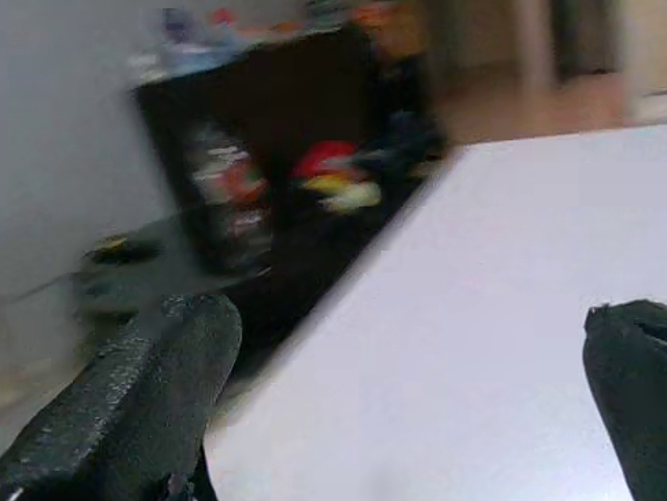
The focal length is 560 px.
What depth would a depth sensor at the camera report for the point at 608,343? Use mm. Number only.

89

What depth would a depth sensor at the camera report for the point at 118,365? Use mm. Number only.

71

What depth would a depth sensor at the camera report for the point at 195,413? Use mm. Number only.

81

